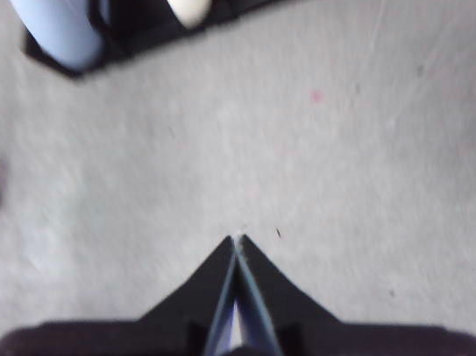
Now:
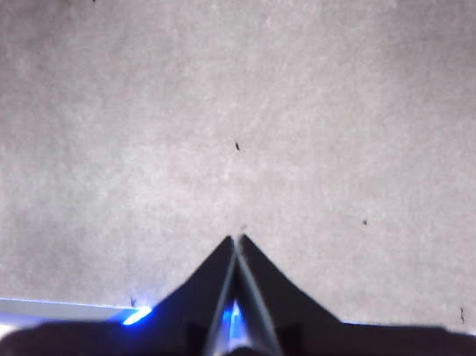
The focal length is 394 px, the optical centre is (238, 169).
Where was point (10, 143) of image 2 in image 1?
[90, 241]
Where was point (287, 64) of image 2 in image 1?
[316, 168]
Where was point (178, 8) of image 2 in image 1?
[233, 134]
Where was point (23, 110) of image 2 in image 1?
[105, 214]
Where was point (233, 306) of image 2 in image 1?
moved
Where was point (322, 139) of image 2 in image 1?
[348, 224]
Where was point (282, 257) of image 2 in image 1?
hidden
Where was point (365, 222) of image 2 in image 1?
[393, 296]
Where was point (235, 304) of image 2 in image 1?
moved
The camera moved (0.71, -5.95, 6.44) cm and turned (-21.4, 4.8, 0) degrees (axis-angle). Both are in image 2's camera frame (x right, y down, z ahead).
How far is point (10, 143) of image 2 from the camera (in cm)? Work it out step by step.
Match in image 1: (90, 241)
Lens distortion: small
With the camera's turn undone = (90, 241) rotated by (21.4, -4.8, 0) degrees = (50, 92)
Disparity in y = 92 - 143 = -51 px
Pixels from centre = 92 - 169 = -77 px
Depth = (focal length * move down - pixels from centre * move ahead) / disparity = (394 * (-5.95) - (-77) * 6.44) / (-51) = (-2344.3 - (-495.88)) / (-51) = -1848.42 / (-51) = 36.2 cm
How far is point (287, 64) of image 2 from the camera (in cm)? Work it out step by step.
Match in image 1: (316, 168)
Lens distortion: small
With the camera's turn undone = (316, 168) rotated by (21.4, -4.8, 0) degrees = (286, 14)
Disparity in y = 14 - 64 = -50 px
Pixels from centre = 14 - 169 = -155 px
Depth = (focal length * move down - pixels from centre * move ahead) / disparity = (394 * (-5.95) - (-155) * 6.44) / (-50) = (-2344.3 - (-998.2)) / (-50) = -1346.1 / (-50) = 26.9 cm
